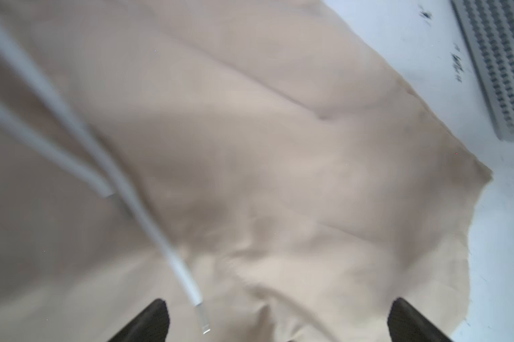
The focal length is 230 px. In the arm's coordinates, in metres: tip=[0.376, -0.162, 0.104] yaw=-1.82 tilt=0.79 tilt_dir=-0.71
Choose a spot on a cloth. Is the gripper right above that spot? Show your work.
Cloth: at (309, 184)
Where the gripper would land: (226, 276)
Gap right in the picture ~ 0.070 m
Gap up in the picture ~ 0.070 m
Picture right, in the arm's axes = (cos(yaw), sin(yaw)) = (cos(-1.82), sin(-1.82)) = (-0.247, -0.969)
Picture up, in the arm's axes = (-sin(yaw), cos(yaw)) = (0.969, -0.247)
Move = gap right * picture right + gap up * picture up = 0.070 * (-0.247, -0.969) + 0.070 * (0.969, -0.247) = (0.051, -0.085) m
New position = tip + move = (0.376, -0.162) + (0.051, -0.085) = (0.427, -0.247) m
Length of the move = sqrt(0.051**2 + (-0.085)**2) = 0.099 m
Lined up (within 0.02 m)? 0.099 >= 0.02, so no
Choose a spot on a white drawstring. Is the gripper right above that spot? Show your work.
White drawstring: at (8, 48)
Where the gripper would land: (226, 276)
Gap right in the picture ~ -0.144 m
Gap up in the picture ~ 0.135 m
Picture right, in the arm's axes = (cos(yaw), sin(yaw)) = (cos(-1.82), sin(-1.82)) = (-0.247, -0.969)
Picture up, in the arm's axes = (-sin(yaw), cos(yaw)) = (0.969, -0.247)
Move = gap right * picture right + gap up * picture up = -0.144 * (-0.247, -0.969) + 0.135 * (0.969, -0.247) = (0.166, 0.106) m
New position = tip + move = (0.376, -0.162) + (0.166, 0.106) = (0.542, -0.056) m
Length of the move = sqrt(0.166**2 + 0.106**2) = 0.197 m
Lined up (within 0.02 m)? 0.197 >= 0.02, so no
